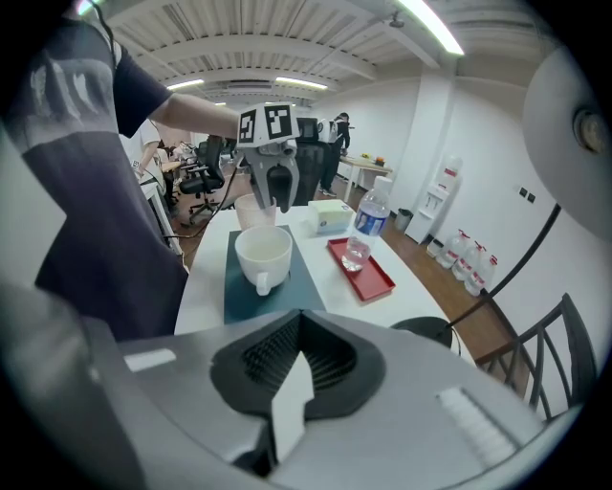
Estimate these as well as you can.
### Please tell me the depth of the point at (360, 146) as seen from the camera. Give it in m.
2.970 m

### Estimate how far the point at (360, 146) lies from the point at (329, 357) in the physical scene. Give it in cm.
393.8 cm

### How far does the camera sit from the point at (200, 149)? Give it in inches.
103.3 in

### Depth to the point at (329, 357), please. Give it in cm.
7.8 cm

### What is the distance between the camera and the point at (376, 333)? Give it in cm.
7.2 cm

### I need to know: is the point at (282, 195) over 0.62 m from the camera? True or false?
false

